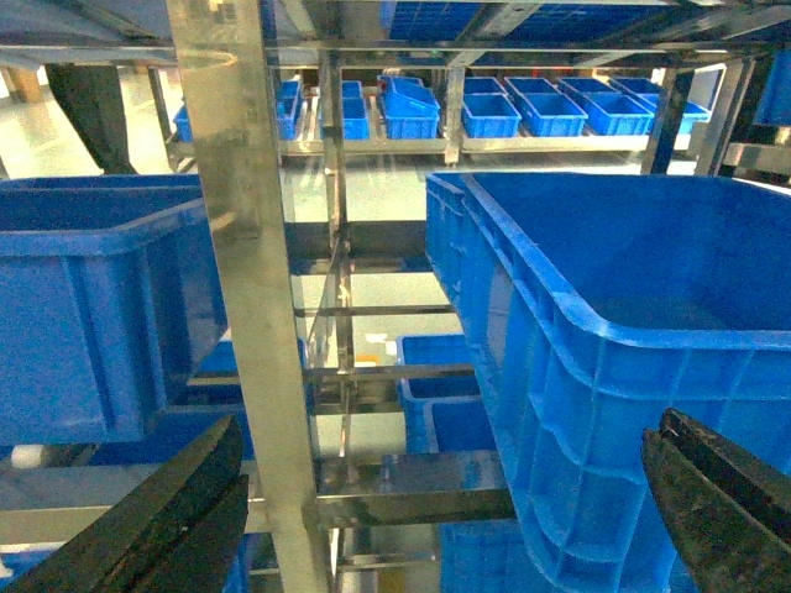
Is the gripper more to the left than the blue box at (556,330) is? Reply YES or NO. YES
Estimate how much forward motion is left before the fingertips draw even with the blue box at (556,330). Close to 138 millimeters.
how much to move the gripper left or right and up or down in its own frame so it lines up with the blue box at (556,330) Move the gripper 68 millimeters right and 68 millimeters down.
